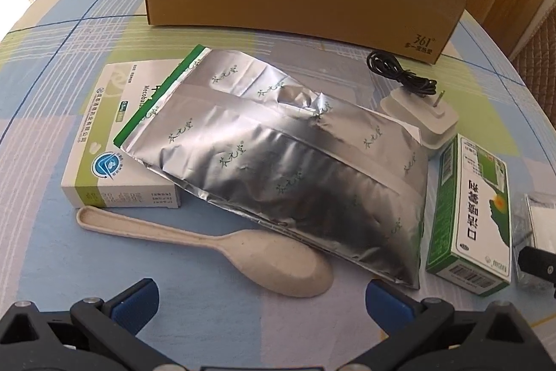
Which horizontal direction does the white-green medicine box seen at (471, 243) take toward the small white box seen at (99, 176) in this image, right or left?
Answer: Left
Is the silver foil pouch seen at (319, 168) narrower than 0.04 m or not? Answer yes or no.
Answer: No
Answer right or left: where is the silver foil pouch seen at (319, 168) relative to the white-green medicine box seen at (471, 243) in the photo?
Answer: Left
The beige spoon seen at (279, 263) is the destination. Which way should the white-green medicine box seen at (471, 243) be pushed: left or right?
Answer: Left
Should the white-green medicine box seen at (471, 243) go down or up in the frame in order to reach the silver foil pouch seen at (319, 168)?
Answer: Up
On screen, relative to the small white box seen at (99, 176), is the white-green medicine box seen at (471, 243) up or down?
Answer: Down
